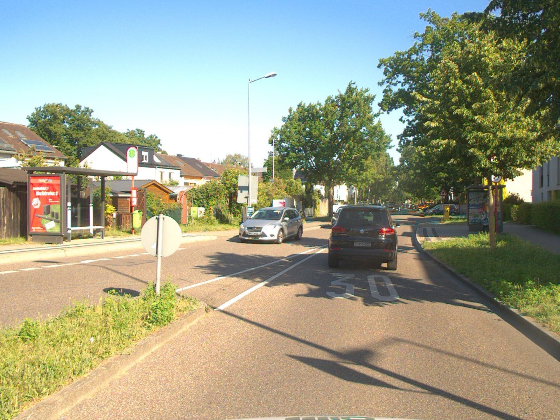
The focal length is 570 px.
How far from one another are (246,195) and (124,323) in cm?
2869

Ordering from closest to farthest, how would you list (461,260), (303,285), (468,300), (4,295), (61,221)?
(4,295)
(468,300)
(303,285)
(461,260)
(61,221)

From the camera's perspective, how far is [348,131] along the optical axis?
56032 millimetres

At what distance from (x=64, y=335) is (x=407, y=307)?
5222 millimetres

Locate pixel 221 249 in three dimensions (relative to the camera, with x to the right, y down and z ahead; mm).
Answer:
(-2005, 1288, 19386)

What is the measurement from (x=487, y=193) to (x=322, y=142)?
30.0 meters

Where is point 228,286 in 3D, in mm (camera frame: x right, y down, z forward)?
(-985, 1386, 10766)

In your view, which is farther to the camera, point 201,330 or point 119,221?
point 119,221

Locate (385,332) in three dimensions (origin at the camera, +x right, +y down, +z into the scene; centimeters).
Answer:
(133, 147, 711)

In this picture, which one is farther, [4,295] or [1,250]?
[1,250]

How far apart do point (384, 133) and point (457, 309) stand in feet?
164

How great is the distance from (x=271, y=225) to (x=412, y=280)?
1151 centimetres

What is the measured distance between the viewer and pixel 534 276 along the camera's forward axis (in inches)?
419

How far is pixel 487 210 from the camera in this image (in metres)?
30.7

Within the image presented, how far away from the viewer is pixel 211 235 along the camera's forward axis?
25.0 m

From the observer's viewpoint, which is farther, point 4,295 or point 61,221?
point 61,221

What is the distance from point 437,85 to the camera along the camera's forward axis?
680 inches

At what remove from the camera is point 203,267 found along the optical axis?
545 inches

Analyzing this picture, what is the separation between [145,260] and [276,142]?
143ft

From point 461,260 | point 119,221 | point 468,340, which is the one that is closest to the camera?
point 468,340

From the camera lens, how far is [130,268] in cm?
1338

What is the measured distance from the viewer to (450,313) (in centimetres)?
848

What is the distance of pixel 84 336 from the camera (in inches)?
227
